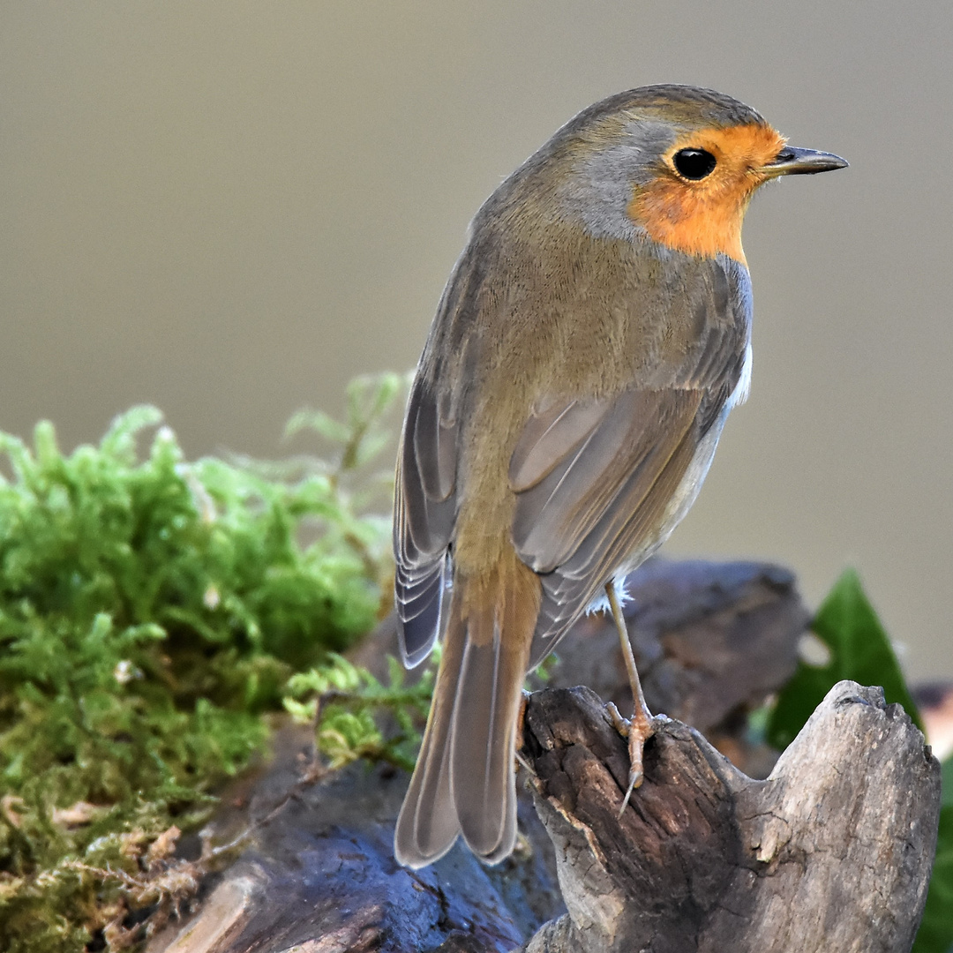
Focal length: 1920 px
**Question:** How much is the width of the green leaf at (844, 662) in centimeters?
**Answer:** about 2.9 centimetres

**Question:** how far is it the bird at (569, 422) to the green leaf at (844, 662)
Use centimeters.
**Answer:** about 9.1 centimetres

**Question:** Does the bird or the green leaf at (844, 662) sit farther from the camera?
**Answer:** the green leaf

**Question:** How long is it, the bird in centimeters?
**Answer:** about 12.5 centimetres

